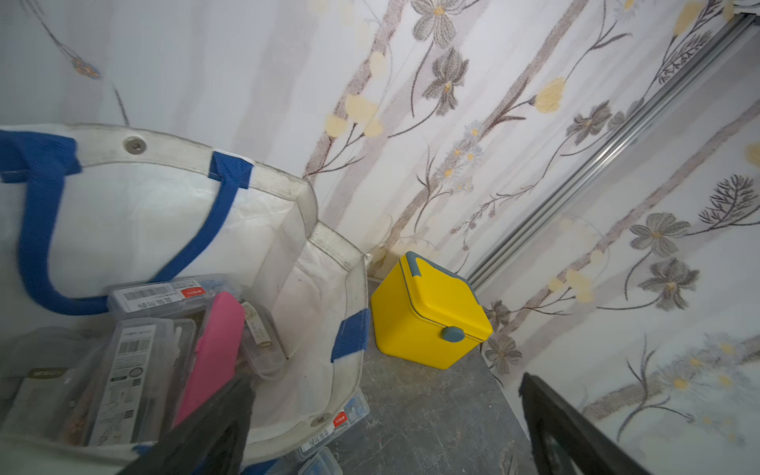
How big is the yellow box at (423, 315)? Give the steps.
Real size ≈ 22.2 cm
Endpoints: (381, 284), (469, 350)
Size in pixels = √((469 - 381)² + (350 - 284)²) = 110 px
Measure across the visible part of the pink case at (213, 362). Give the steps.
Real size ≈ 4.3 cm
Endpoints: (195, 357), (234, 368)
Size in pixels = √((234 - 195)² + (368 - 357)²) = 41 px
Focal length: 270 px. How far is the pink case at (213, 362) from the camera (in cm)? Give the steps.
Distance from the camera = focal length · real size / size in pixels = 270 · 4.3 / 41 = 28.3 cm
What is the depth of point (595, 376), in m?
0.618
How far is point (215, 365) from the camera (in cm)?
26.8
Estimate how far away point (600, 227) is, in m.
0.694
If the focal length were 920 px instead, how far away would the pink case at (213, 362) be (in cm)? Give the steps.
Distance from the camera = focal length · real size / size in pixels = 920 · 4.3 / 41 = 96.5 cm
